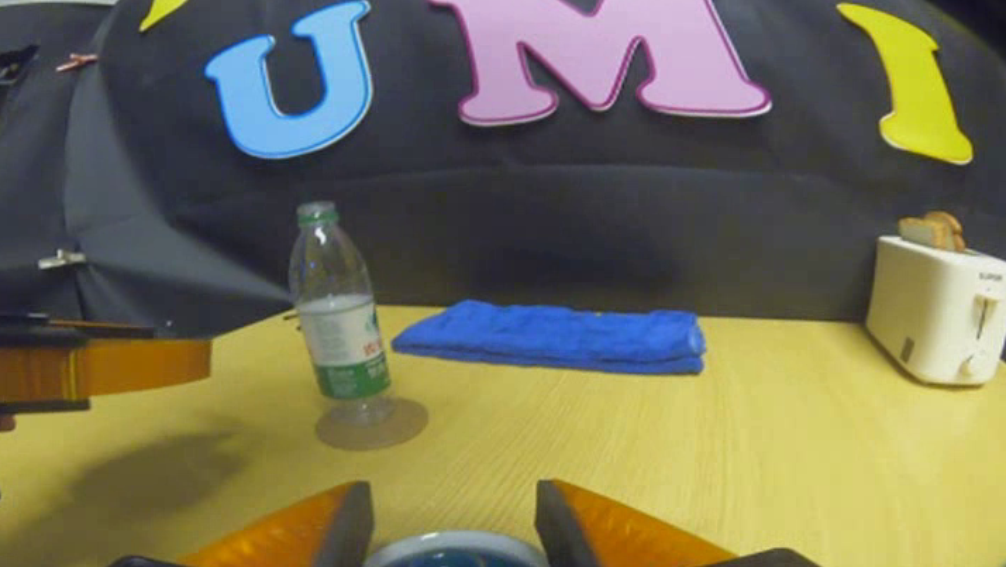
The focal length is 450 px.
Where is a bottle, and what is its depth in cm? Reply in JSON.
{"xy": [330, 278], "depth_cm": 34.3}
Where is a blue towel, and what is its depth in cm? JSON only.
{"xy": [519, 334], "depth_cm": 53.7}
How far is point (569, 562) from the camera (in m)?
0.101
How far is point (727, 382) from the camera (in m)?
0.387
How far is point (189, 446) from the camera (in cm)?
36.3
